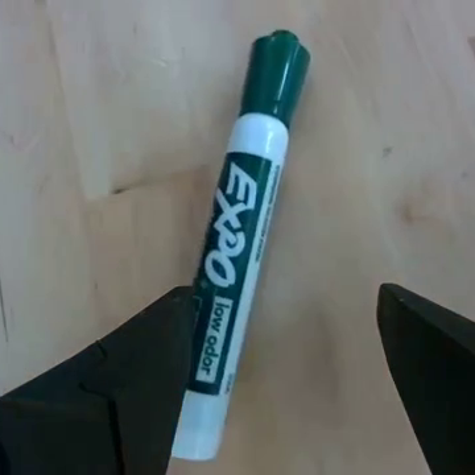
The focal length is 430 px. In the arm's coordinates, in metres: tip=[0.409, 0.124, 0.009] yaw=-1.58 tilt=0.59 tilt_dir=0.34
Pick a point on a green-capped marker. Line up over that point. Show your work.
Green-capped marker: at (228, 251)
Where the gripper would land: (300, 307)
Error right in the image ~ -0.016 m
Error up in the image ~ 0.014 m
Image right, in the arm's axes = (cos(yaw), sin(yaw)) = (cos(-1.58), sin(-1.58)) = (-0.009, -1.000)
Image up, in the arm's axes = (-sin(yaw), cos(yaw)) = (1.000, -0.009)
Move = error right * image right + error up * image up = -0.016 * (-0.009, -1.000) + 0.014 * (1.000, -0.009) = (0.014, 0.016) m
New position = tip + move = (0.409, 0.124) + (0.014, 0.016) = (0.423, 0.140) m
Length of the move = sqrt(0.014**2 + 0.016**2) = 0.021 m
Already lined up (within 0.02 m)? 0.021 >= 0.02, so no
